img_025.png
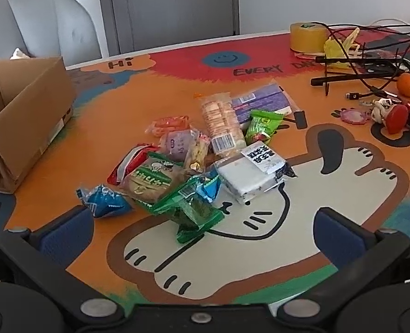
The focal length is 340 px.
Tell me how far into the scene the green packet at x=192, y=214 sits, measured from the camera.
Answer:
Approximately 318 mm
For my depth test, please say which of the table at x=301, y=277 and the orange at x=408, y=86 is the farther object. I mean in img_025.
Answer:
The orange
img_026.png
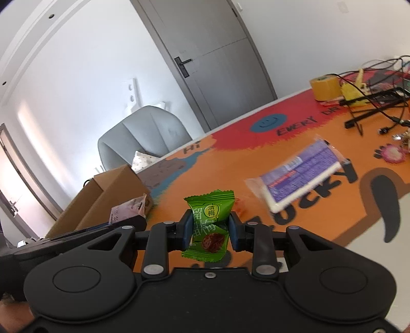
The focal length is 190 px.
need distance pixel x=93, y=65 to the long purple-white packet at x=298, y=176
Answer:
Approximately 2210 mm
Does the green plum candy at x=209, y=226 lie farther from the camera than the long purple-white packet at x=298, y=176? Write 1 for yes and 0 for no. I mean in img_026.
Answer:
0
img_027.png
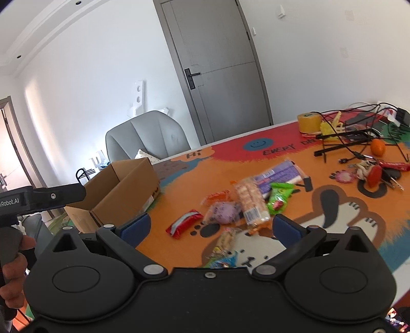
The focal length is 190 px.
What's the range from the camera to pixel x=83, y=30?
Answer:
Approximately 1434 mm
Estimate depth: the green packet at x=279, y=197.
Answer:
Approximately 302 mm
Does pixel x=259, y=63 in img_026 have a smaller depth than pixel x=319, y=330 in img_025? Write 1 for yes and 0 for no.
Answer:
0
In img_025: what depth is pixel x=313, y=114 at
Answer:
Approximately 488 mm
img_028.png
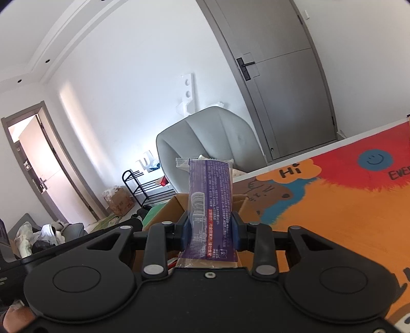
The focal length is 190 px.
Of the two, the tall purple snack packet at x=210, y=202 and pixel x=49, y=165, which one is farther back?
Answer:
Pixel x=49, y=165
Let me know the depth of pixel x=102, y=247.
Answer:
Approximately 72 mm
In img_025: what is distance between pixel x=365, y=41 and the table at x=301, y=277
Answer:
Approximately 667 mm
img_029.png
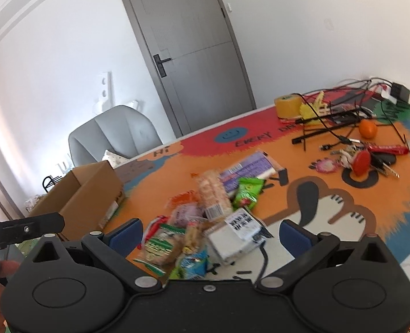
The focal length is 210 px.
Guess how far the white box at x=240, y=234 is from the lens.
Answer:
Approximately 248 mm
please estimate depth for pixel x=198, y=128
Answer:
Approximately 2178 mm
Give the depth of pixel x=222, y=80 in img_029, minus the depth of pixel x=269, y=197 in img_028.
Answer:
1600 mm
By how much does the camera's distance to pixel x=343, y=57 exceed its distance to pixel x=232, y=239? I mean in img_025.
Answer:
Approximately 285 mm
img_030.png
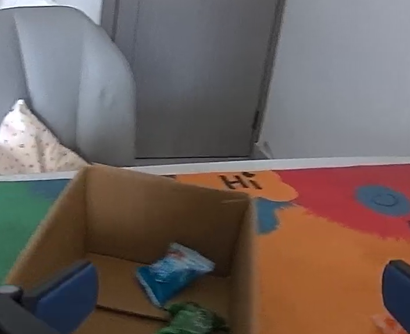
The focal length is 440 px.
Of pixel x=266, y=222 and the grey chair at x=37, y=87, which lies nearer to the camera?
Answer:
Pixel x=266, y=222
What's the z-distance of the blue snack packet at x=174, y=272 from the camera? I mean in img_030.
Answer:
Approximately 374 mm
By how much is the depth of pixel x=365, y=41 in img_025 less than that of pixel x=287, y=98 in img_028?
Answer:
957 mm
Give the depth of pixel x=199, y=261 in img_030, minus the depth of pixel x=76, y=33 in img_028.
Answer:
-1037 mm
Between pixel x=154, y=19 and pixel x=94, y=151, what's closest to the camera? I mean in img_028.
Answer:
Pixel x=154, y=19
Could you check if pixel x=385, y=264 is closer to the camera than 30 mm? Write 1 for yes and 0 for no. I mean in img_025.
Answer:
0
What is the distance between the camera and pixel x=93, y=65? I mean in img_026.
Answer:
Approximately 1538 mm
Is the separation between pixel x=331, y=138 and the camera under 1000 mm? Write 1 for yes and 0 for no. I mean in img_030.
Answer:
0
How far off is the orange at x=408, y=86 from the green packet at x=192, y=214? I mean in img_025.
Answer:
Approximately 430 mm
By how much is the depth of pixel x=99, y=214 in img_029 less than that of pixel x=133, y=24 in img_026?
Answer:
1026 mm
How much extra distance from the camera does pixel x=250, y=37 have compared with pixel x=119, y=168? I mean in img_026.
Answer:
Approximately 1234 mm
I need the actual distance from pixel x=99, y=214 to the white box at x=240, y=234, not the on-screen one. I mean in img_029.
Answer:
Approximately 290 mm
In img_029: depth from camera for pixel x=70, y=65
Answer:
Approximately 1655 mm
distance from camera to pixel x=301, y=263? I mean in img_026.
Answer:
Approximately 56 mm
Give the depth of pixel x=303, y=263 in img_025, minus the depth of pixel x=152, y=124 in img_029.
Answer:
-798 mm
